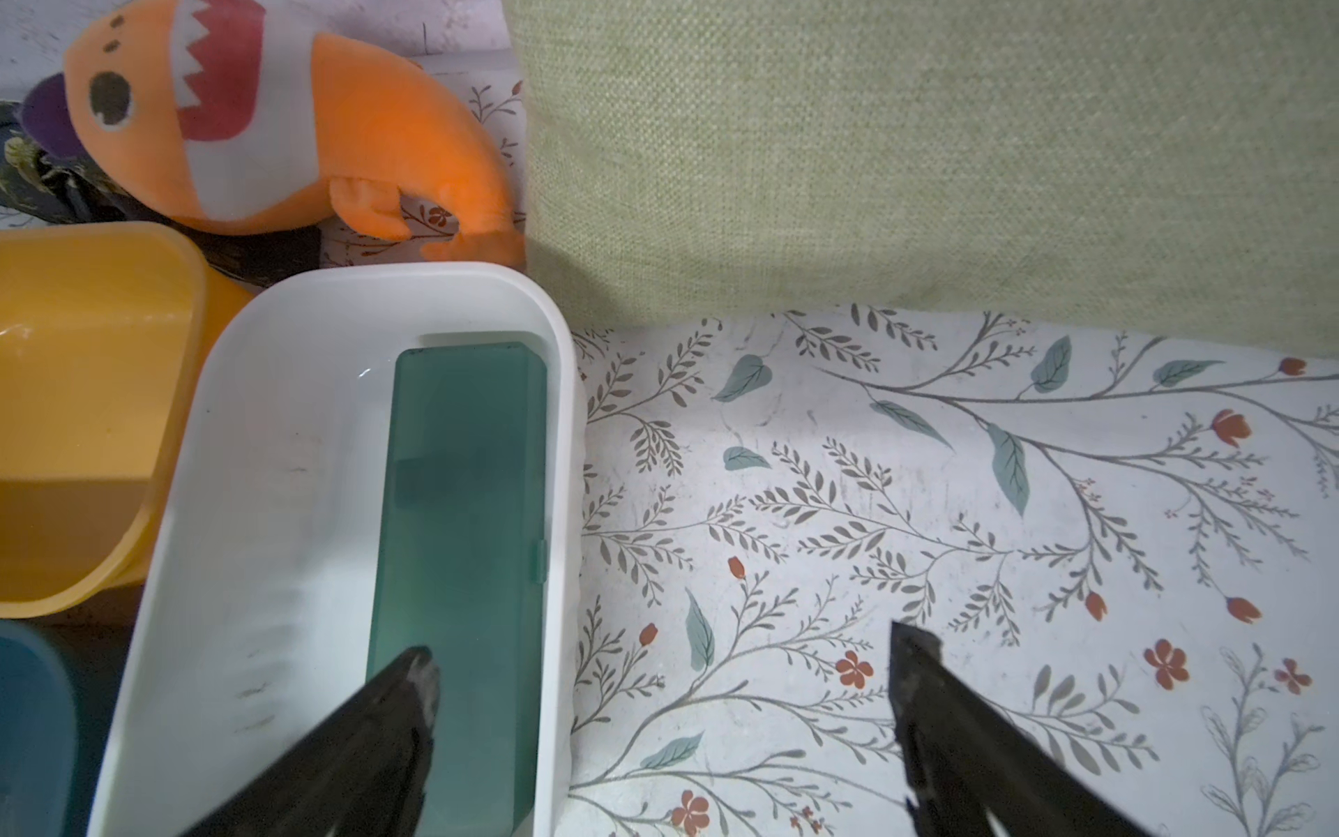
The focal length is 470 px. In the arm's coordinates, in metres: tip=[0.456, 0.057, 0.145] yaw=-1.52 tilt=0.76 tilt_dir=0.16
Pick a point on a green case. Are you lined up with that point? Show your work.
Green case: pixel (462, 562)
Going straight down, the gripper lands at: (694, 611)
Error right in the image ≈ -0.097 m
Error up in the image ≈ 0.019 m
Image right, in the arm's axes = (cos(yaw), sin(yaw)) = (cos(-1.52), sin(-1.52)) = (0.051, -0.999)
Image up, in the arm's axes = (-sin(yaw), cos(yaw)) = (0.999, 0.051)
Move = error right × image right + error up × image up = -0.097 × (0.051, -0.999) + 0.019 × (0.999, 0.051) = (0.014, 0.098) m
Goal = tip + move = (0.456, 0.057) + (0.014, 0.098) = (0.470, 0.155) m
Length of the move = √(0.014² + 0.098²) = 0.099 m
Lined up (within 0.02 m)? 0.099 ≥ 0.02, so no
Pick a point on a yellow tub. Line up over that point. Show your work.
Yellow tub: pixel (118, 306)
Going straight down, the gripper lands at: (694, 611)
Error right in the image ≈ -0.342 m
Error up in the image ≈ 0.154 m
Image right, in the arm's axes = (cos(yaw), sin(yaw)) = (cos(-1.52), sin(-1.52)) = (0.051, -0.999)
Image up, in the arm's axes = (-sin(yaw), cos(yaw)) = (0.999, 0.051)
Move = error right × image right + error up × image up = -0.342 × (0.051, -0.999) + 0.154 × (0.999, 0.051) = (0.136, 0.350) m
Goal = tip + move = (0.456, 0.057) + (0.136, 0.350) = (0.592, 0.407) m
Length of the move = √(0.136² + 0.350²) = 0.375 m
Lined up to begin with (within 0.02 m)? 0.375 ≥ 0.02, so no
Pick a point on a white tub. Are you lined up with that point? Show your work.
White tub: pixel (248, 649)
Going straight down, the gripper lands at: (694, 611)
Error right in the image ≈ -0.210 m
Error up in the image ≈ -0.018 m
Image right, in the arm's axes = (cos(yaw), sin(yaw)) = (cos(-1.52), sin(-1.52)) = (0.051, -0.999)
Image up, in the arm's axes = (-sin(yaw), cos(yaw)) = (0.999, 0.051)
Move = error right × image right + error up × image up = -0.210 × (0.051, -0.999) + (-0.018) × (0.999, 0.051) = (-0.029, 0.209) m
Goal = tip + move = (0.456, 0.057) + (-0.029, 0.209) = (0.427, 0.266) m
Length of the move = √((-0.029)² + 0.209²) = 0.211 m
Lined up (within 0.02 m)? 0.211 ≥ 0.02, so no
